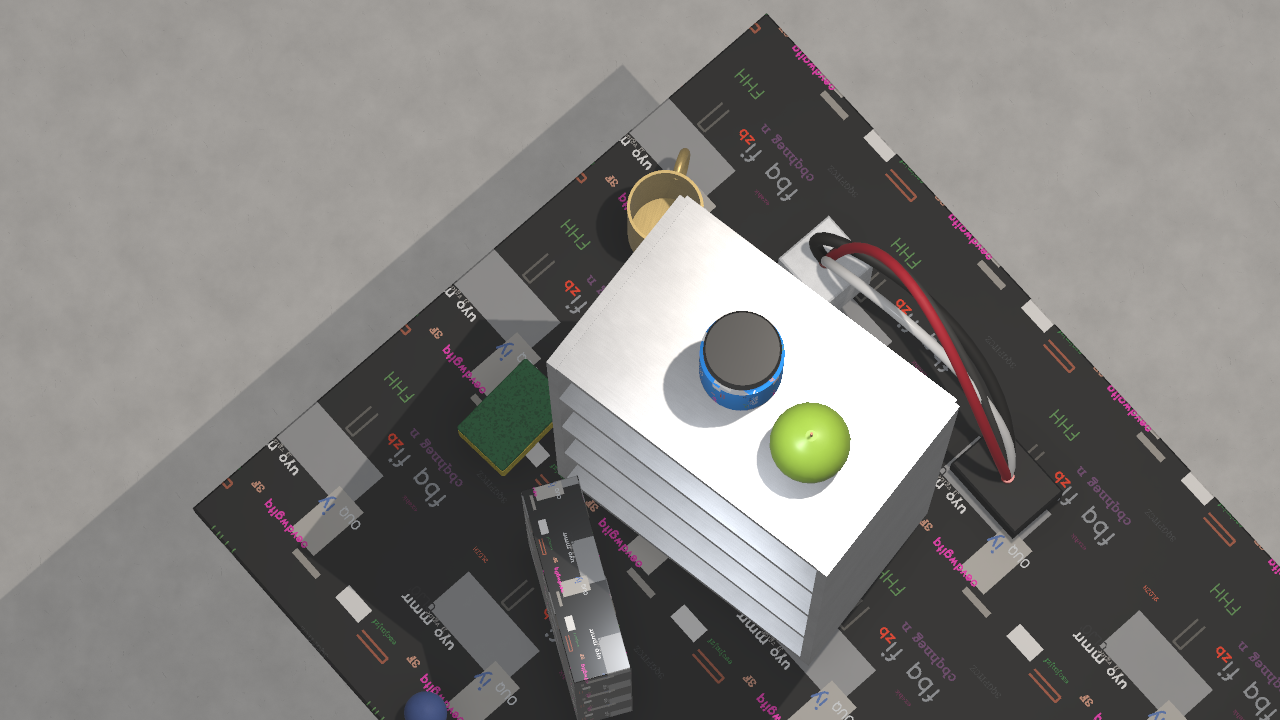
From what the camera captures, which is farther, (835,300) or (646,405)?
(835,300)

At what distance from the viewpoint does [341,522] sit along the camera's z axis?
5.057 meters

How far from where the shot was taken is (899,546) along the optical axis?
502.6 cm

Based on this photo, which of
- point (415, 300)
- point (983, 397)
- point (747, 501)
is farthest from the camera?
point (415, 300)

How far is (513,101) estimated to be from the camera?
6.016 meters

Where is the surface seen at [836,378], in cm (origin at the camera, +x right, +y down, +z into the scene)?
(17.6, 1.7, 452.0)

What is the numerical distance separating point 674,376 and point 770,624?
0.569m

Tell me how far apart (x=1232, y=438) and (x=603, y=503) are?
1.148m

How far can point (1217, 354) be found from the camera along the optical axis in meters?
5.950

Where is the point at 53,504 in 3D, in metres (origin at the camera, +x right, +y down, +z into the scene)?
(-0.689, 0.170, 5.919)

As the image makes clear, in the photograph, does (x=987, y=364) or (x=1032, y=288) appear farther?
(x=1032, y=288)

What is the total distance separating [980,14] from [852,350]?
62.17 inches

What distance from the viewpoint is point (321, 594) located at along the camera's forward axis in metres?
5.042

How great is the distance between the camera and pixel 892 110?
19.725ft

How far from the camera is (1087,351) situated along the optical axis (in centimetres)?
595.2

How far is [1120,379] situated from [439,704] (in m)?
1.270

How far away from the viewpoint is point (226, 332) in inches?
234.64
